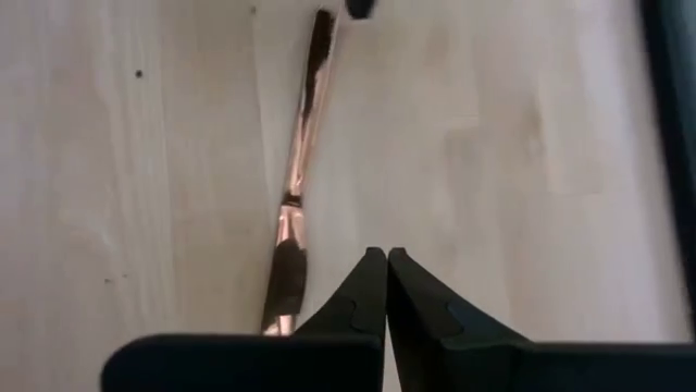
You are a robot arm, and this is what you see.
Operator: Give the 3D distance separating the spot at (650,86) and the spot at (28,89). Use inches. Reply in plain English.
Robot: distance from the spot at (650,86) to the spot at (28,89) is roughly 15.8in
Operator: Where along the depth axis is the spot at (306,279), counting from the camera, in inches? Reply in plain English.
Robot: The distance from the camera to the spot at (306,279) is 7.3in.
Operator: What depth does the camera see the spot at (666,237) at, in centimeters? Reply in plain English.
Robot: Seen from the camera, the spot at (666,237) lies at a depth of 26.4cm.
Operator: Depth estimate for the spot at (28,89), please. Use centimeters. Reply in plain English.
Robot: The spot at (28,89) lies at roughly 15.7cm from the camera.
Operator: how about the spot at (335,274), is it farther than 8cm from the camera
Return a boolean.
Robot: True
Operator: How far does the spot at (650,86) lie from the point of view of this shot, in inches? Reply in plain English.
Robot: The estimated depth of the spot at (650,86) from the camera is 10.8in.
